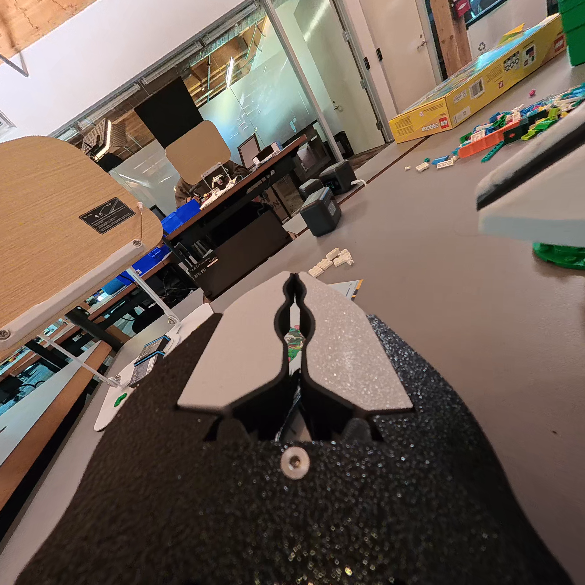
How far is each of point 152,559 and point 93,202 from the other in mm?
505

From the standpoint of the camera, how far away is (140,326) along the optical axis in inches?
80.45

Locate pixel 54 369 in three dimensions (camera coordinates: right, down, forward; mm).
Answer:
(-1832, 593, 1891)

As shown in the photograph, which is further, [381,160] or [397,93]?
[397,93]

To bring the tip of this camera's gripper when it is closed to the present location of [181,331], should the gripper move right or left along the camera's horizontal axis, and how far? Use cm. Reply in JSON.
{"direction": "left", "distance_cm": 21.0}

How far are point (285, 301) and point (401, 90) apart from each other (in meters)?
5.394

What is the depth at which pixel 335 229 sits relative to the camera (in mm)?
434

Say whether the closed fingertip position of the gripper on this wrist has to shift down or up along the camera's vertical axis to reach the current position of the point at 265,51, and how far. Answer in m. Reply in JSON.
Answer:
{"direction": "up", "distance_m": 3.258}

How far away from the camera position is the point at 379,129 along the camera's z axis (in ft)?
13.741

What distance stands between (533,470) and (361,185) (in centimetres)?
55.0

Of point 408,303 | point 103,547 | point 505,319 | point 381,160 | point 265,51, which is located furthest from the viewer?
point 265,51

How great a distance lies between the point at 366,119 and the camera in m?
4.272

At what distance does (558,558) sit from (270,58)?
183.79 inches

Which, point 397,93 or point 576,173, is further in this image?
point 397,93

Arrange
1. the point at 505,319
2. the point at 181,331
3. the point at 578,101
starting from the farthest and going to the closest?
the point at 181,331, the point at 578,101, the point at 505,319

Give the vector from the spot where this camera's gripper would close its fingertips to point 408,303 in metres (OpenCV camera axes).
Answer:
(0.098, 0.018, 0.065)

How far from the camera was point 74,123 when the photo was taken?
289.2cm

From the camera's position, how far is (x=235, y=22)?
312.1cm

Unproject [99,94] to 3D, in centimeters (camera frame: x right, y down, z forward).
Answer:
(-224.9, -231.3, 286.4)

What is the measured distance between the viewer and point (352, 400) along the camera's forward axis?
65 millimetres

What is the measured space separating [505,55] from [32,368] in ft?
11.832

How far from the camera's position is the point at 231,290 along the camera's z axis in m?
0.496

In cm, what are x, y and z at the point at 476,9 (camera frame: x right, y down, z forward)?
(242.5, -372.4, 323.1)

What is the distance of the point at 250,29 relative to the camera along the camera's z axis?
10.675 feet

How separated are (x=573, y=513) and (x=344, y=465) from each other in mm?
108

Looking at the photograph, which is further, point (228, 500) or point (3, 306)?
point (3, 306)

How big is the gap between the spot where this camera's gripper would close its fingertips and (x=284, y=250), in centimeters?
37.0
